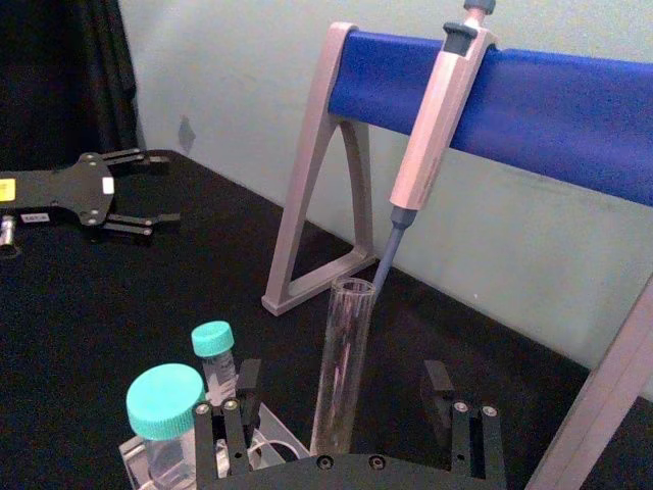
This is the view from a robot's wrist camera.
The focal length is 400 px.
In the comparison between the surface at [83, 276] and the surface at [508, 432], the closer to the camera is the surface at [508, 432].
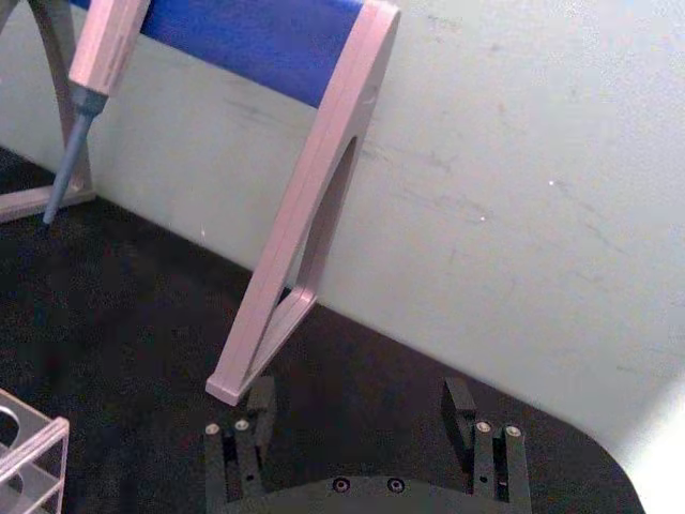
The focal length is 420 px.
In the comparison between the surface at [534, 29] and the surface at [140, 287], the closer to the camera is the surface at [534, 29].
